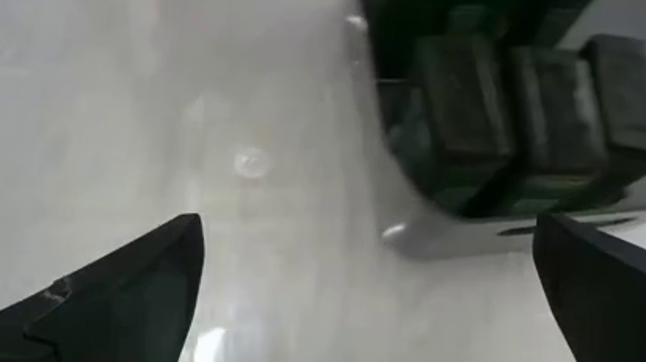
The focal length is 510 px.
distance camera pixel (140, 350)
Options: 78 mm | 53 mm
78 mm
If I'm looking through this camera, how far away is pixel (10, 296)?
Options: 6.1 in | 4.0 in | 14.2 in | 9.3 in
9.3 in
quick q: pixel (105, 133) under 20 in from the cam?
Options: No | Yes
Yes
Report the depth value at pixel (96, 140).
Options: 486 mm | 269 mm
269 mm
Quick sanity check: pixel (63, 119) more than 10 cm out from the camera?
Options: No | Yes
Yes
